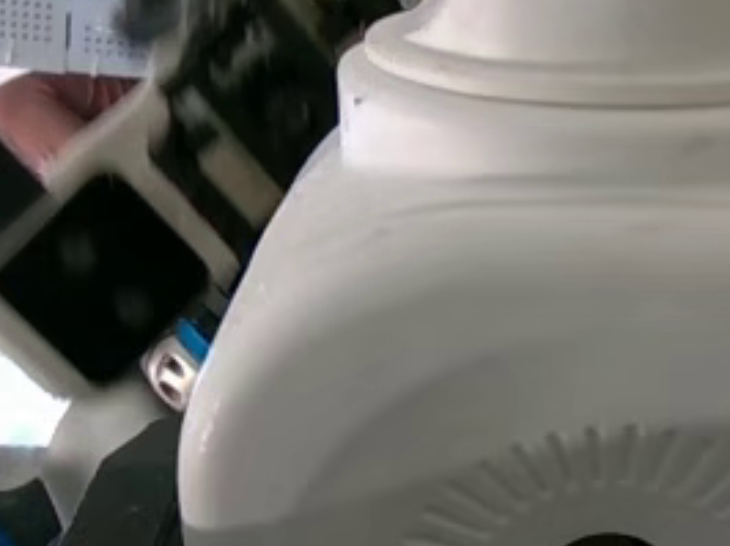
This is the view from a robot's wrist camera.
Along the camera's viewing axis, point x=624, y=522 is 67 mm out.
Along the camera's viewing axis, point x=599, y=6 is 63 mm out.
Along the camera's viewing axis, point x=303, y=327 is 64 mm out.
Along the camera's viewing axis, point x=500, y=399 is 63 mm out.
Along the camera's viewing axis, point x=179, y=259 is 229 mm out.
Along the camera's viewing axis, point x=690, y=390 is 62 mm out.
